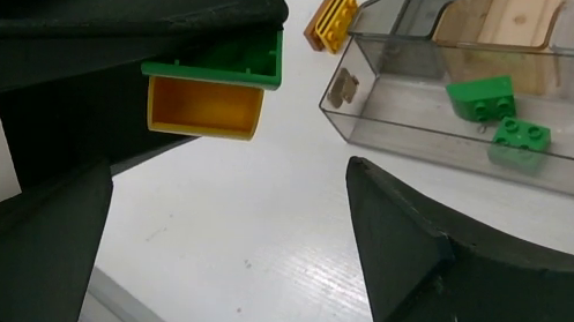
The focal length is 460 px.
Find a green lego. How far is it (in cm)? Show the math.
Position in the image: (482, 99)
Endpoints: (478, 79), (484, 122)
Apparent span = √((484 − 478)² + (122 − 79)²) = 43 px
Actual span ≈ 3.5 cm
Depth = focal length × actual span ÷ apparent span = 460 × 3.5 ÷ 43 = 37.4 cm
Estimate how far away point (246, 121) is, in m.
0.121
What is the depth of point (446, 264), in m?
0.076
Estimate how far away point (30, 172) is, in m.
0.147
